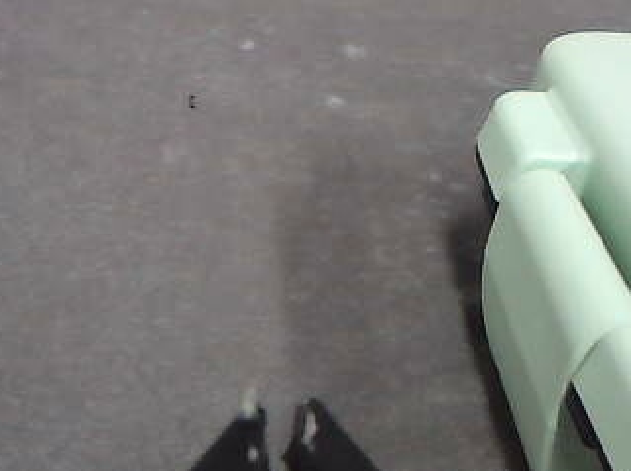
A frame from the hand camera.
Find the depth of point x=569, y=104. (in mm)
301 millimeters.
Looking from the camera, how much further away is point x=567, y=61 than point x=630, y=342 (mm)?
110 millimeters.
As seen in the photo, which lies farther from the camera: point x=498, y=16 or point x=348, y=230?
Point x=498, y=16.
